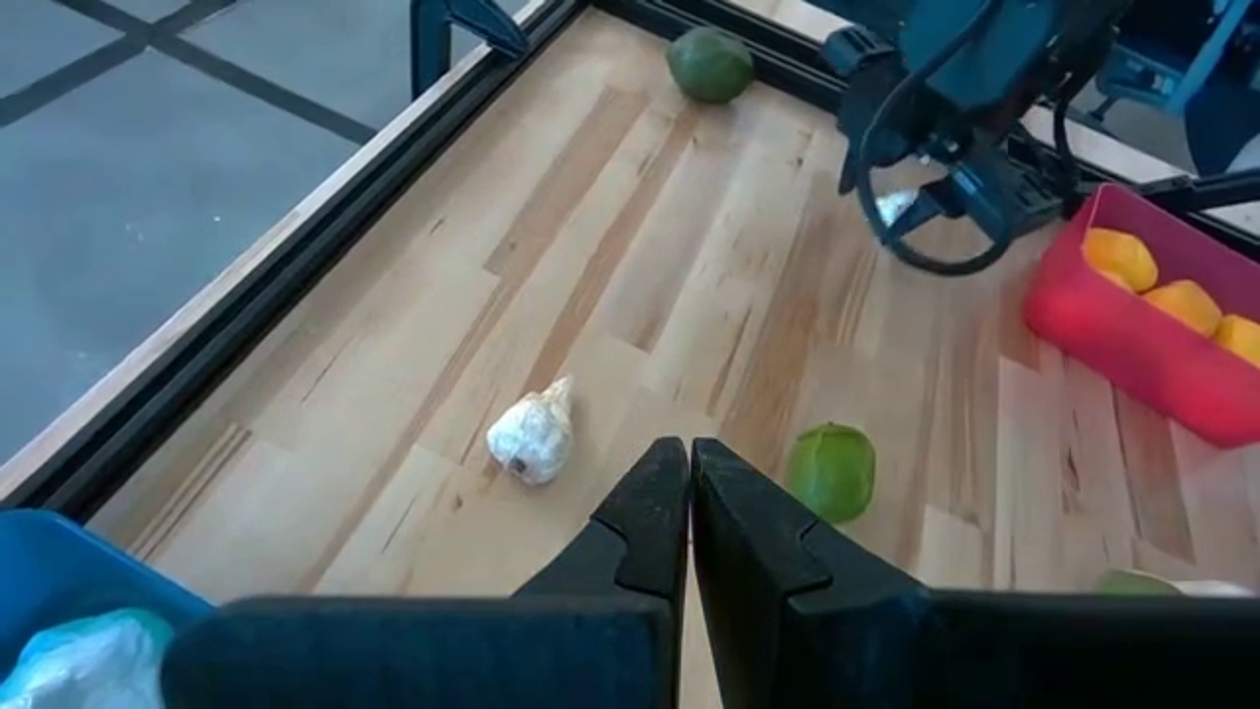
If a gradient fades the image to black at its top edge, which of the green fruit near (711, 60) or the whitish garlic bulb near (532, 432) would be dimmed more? The green fruit
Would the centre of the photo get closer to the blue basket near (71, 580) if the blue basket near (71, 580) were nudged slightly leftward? No
